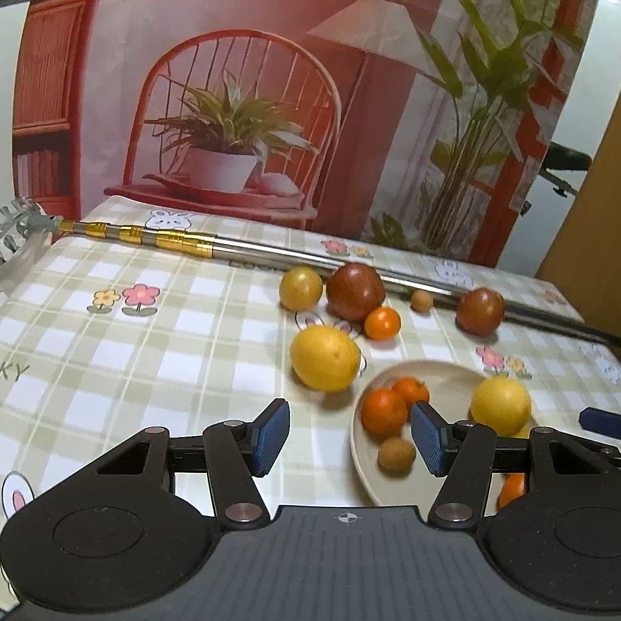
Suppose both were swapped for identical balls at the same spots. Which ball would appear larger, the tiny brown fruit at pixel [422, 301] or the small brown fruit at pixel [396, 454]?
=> The small brown fruit
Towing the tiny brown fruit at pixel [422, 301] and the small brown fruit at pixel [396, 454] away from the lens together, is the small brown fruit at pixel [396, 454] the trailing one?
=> Yes
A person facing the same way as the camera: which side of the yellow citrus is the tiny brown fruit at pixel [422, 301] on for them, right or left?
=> Right
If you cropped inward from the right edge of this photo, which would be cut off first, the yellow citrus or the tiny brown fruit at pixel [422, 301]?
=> The tiny brown fruit
